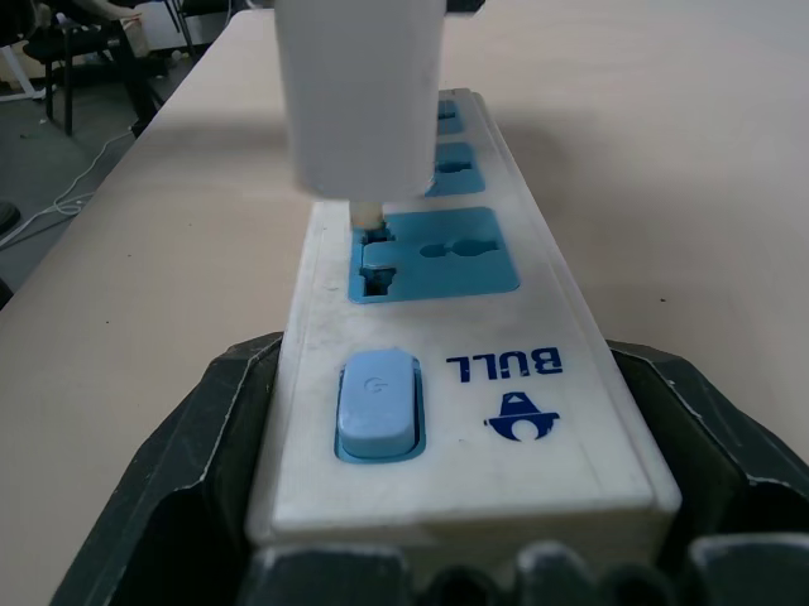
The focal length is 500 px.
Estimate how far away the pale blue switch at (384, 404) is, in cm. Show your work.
True span ≈ 1.0 cm
Edges: (339, 404), (415, 404)
Span in pixels = 415 - 339 = 76 px
Depth = focal length * true span / span in pixels = 500 * 1.0 / 76 = 6.6 cm
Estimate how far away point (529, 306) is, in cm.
8.4
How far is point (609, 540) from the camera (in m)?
0.062
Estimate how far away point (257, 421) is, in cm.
7.2
